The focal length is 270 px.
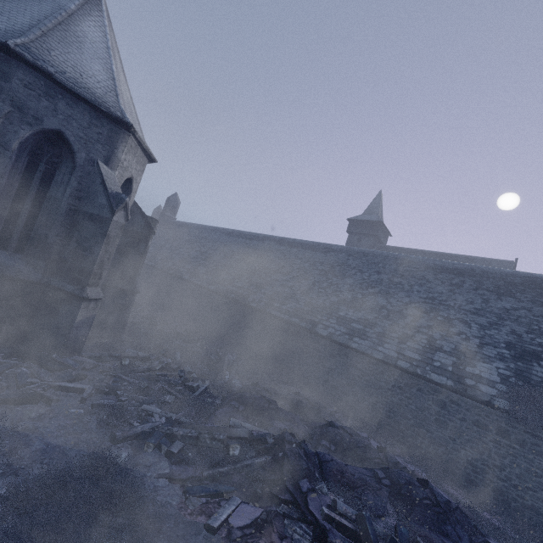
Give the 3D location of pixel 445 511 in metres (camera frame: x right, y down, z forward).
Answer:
(3.89, 5.38, 6.09)

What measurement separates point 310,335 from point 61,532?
11010 millimetres

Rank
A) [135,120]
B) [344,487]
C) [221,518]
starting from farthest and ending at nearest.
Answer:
[135,120] > [344,487] > [221,518]

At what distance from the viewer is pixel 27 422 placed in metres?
5.44

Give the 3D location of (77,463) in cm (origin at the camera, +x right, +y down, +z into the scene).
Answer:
(-352, 349, 493)

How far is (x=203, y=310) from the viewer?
1902cm

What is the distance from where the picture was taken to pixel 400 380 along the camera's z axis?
10.7m

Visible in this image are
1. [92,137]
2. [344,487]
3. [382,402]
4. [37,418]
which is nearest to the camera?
[37,418]

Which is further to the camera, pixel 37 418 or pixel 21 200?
pixel 21 200

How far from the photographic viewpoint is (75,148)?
771 cm

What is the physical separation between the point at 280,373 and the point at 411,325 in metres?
6.53

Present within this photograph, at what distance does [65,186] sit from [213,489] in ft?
28.2

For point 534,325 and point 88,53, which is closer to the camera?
point 88,53

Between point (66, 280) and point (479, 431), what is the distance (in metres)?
13.8

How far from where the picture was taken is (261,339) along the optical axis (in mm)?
15297

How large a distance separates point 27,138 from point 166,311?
15748 mm

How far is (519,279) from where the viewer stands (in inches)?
542

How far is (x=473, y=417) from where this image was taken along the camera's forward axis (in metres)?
9.13

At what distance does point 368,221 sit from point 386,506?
96.3 feet

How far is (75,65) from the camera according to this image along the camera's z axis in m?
7.70

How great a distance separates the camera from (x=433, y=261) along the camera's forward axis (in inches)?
659

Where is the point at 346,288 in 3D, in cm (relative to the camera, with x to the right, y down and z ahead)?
(438, 101, 1584)

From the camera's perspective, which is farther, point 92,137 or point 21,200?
point 92,137
